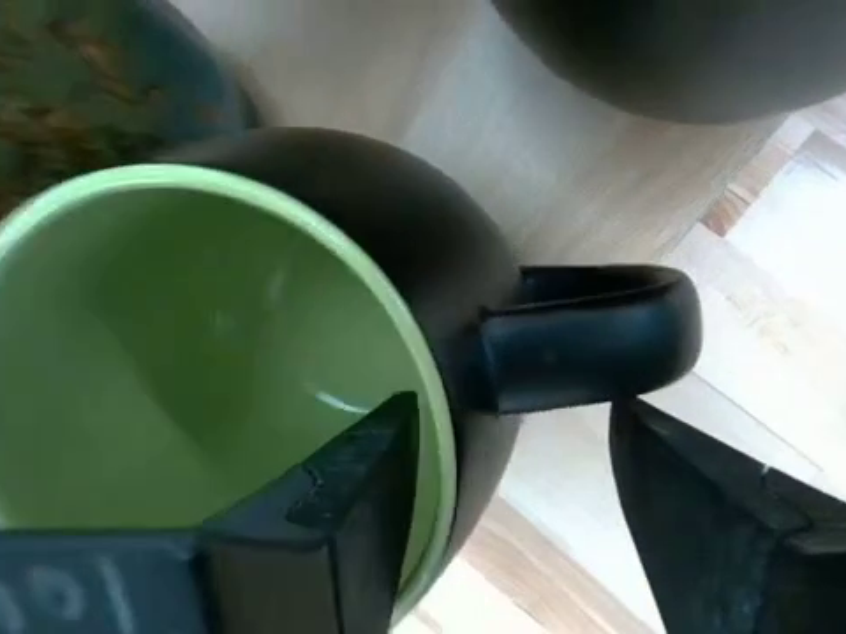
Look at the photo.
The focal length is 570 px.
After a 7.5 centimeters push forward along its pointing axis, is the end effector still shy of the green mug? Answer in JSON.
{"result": false}
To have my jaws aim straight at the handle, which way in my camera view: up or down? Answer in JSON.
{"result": "up"}
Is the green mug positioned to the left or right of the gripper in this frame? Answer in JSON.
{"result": "left"}
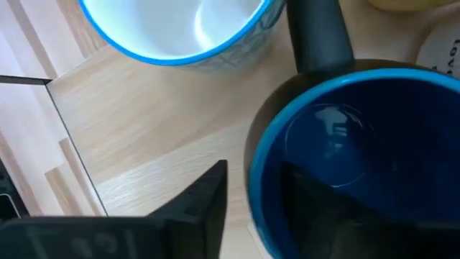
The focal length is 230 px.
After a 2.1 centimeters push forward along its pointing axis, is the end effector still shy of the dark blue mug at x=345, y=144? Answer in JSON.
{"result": true}
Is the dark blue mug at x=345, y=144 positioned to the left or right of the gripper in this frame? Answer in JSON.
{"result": "right"}
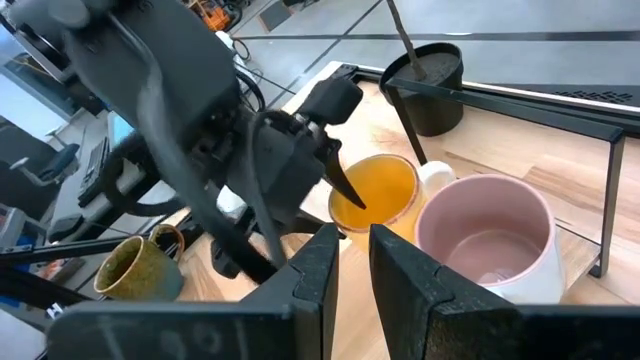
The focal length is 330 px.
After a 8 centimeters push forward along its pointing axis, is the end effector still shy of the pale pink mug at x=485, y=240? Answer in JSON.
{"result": true}
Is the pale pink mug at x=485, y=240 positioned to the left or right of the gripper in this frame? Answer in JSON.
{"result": "right"}
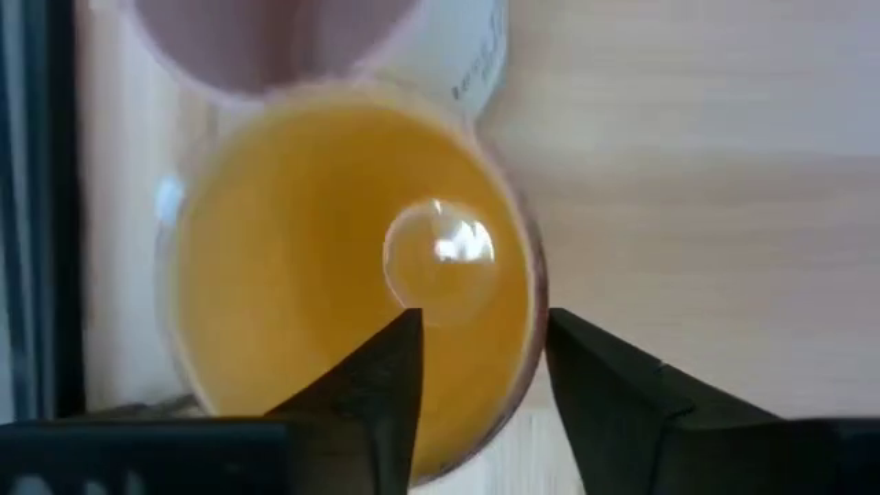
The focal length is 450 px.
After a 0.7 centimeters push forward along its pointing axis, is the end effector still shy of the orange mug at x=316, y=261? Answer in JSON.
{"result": true}
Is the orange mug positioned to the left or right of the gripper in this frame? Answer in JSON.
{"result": "left"}
